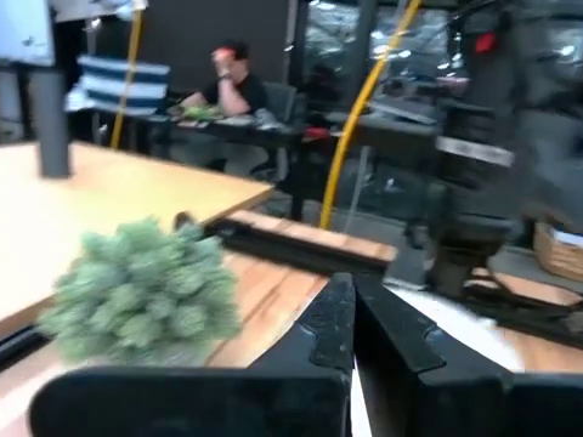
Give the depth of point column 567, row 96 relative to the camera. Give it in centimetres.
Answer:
about 23.1cm
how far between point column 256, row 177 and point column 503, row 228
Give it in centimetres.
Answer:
about 223.9cm
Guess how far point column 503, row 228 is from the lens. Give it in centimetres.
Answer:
about 45.7cm
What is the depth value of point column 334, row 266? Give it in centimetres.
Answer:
about 56.7cm
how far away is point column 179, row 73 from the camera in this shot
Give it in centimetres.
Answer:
about 270.7cm
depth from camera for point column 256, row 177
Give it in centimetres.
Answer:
about 262.6cm
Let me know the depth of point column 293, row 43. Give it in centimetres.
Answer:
about 276.8cm
